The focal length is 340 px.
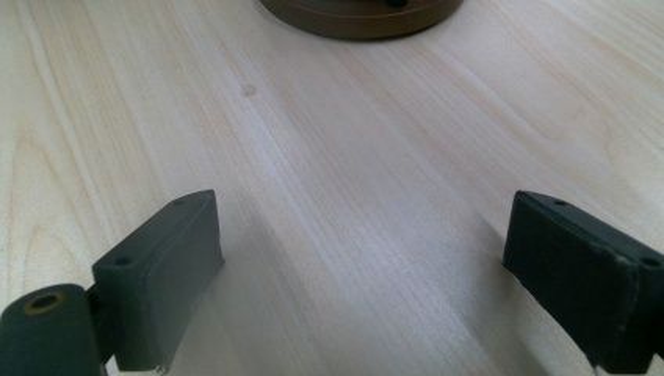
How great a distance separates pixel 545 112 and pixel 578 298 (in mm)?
84

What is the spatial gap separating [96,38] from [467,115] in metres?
0.16

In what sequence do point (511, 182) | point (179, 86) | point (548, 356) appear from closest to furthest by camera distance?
point (548, 356)
point (511, 182)
point (179, 86)

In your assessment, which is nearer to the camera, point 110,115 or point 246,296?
point 246,296

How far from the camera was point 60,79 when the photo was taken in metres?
0.14

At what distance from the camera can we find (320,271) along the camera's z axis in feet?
0.33

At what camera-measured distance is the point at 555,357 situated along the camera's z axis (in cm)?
8.9

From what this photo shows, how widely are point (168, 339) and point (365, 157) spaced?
0.08 m

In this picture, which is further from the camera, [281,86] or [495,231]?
[281,86]

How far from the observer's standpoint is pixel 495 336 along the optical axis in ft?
0.30

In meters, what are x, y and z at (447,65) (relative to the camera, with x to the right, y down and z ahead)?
(0.047, -0.050, 0.138)

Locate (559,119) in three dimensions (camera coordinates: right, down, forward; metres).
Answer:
(0.084, -0.025, 0.125)

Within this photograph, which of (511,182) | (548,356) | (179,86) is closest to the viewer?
(548,356)

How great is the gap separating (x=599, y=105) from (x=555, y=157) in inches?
1.30

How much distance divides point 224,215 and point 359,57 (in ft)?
0.27

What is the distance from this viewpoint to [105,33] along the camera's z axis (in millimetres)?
149

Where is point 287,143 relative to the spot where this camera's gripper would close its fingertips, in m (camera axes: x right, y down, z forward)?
(-0.024, -0.022, 0.008)

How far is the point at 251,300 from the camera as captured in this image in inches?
3.78

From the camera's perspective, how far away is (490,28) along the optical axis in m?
0.15

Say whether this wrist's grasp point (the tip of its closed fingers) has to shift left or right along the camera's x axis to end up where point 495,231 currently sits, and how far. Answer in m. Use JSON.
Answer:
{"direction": "right", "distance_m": 0.042}

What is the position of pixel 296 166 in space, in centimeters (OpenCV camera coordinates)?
(-1.2, -0.7, 11.6)

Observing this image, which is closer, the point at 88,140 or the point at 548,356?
the point at 548,356

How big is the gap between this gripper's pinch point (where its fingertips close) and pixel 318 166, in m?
0.02

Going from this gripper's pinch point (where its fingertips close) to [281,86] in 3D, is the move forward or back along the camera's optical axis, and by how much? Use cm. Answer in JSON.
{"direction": "forward", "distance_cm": 2.0}

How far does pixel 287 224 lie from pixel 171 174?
0.145 feet

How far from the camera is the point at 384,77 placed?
0.14m

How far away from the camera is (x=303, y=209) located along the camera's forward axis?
10.9cm
